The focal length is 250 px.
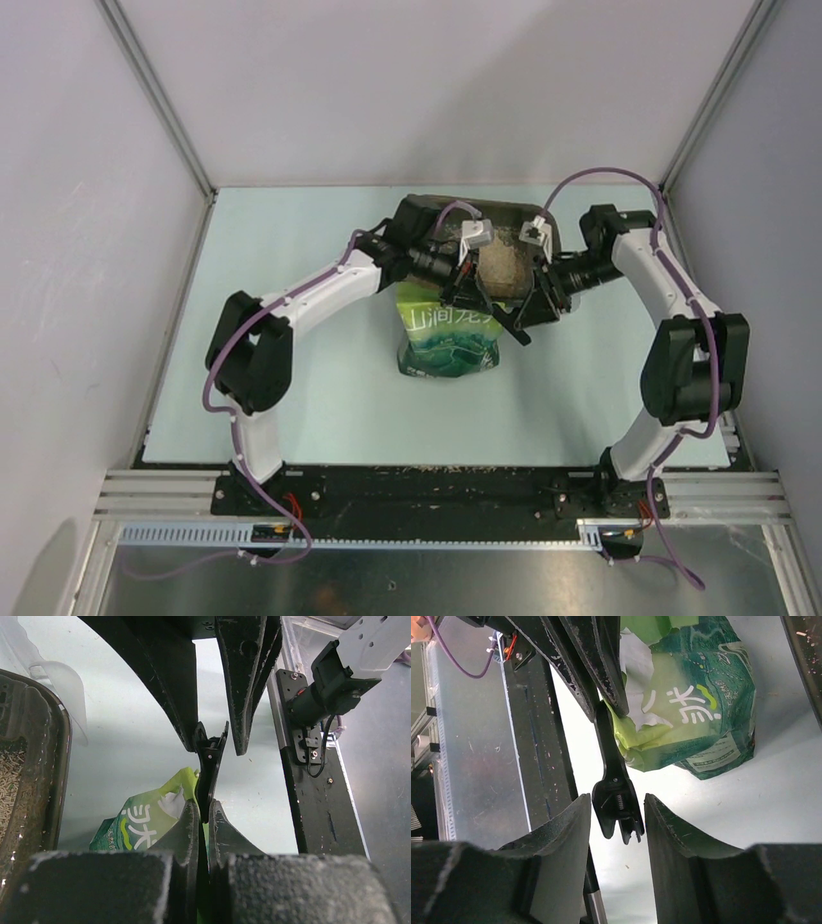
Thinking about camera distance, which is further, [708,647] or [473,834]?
[473,834]

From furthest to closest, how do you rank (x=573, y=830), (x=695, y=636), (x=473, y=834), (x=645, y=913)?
(x=473, y=834) → (x=645, y=913) → (x=695, y=636) → (x=573, y=830)

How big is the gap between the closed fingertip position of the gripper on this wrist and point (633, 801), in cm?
1.5

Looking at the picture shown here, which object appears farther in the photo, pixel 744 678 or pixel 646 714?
pixel 744 678

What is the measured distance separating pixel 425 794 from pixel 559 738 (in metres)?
0.648

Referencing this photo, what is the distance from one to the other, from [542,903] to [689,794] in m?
0.260

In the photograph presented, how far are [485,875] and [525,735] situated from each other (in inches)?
19.39

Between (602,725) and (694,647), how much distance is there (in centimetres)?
10.9

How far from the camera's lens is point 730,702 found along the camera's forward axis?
0.167 meters

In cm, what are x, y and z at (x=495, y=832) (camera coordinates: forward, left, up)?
(55.5, 27.6, -13.5)

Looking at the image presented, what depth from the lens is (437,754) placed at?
0.776m

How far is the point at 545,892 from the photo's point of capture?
0.198ft

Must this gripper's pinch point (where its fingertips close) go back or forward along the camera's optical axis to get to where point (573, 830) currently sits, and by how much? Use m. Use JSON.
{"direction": "back", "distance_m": 0.054}

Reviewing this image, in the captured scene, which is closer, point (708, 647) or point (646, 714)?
point (646, 714)

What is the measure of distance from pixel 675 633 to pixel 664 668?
40 mm

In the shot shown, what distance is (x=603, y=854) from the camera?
0.377 m

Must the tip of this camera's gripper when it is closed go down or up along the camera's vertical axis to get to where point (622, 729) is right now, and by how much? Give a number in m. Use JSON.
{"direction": "up", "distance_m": 0.038}

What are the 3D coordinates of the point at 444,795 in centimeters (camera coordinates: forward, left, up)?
(73.8, 51.9, -7.1)

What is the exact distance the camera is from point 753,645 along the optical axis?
26.3 cm

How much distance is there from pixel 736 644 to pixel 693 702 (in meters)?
0.102

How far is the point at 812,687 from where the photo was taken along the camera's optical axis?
0.183 m

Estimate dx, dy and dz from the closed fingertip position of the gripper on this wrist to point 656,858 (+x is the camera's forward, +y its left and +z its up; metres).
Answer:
(-0.044, -0.017, -0.020)

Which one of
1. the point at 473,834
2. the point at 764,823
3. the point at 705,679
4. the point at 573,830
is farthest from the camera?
the point at 473,834

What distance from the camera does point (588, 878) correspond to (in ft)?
1.286

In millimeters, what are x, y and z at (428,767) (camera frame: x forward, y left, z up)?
(823, 633, 12)

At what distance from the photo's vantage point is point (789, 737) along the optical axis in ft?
0.793

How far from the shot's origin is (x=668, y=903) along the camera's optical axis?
0.080m
